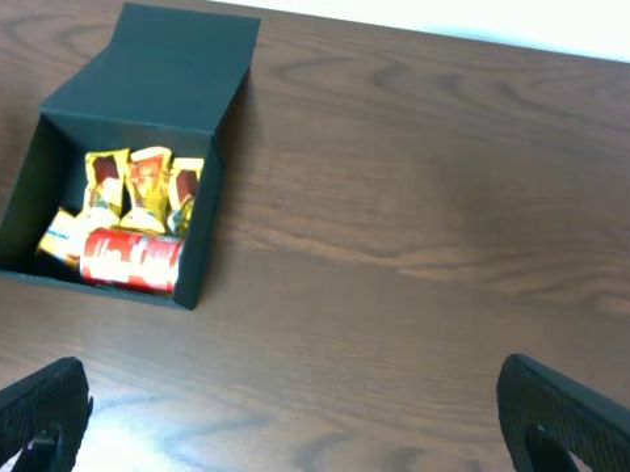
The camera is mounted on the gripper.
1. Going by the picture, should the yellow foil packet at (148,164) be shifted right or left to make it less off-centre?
Right
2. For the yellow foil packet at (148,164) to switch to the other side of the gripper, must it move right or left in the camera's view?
Right
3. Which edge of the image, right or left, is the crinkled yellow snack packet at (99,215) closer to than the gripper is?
Left
